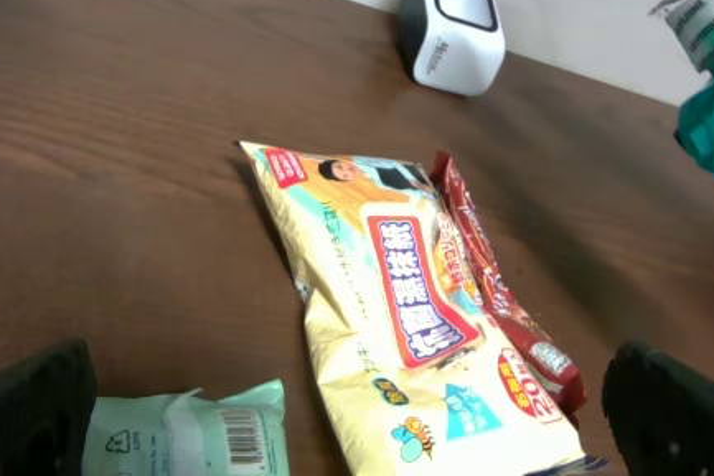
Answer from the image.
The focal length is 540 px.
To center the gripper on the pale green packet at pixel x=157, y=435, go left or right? Left
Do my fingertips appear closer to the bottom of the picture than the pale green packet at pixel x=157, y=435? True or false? False
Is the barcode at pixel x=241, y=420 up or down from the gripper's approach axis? Down
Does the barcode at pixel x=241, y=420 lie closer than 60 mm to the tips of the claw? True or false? False
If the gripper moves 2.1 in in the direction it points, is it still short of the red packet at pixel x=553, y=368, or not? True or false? True
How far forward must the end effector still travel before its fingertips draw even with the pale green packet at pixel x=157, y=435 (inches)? 2.3 in
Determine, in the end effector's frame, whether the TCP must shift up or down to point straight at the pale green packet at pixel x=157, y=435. Down
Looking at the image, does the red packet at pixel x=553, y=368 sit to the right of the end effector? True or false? True
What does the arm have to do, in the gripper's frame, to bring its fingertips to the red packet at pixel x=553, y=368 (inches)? 4.2 in to the right, 5.4 in down and 5.3 in forward
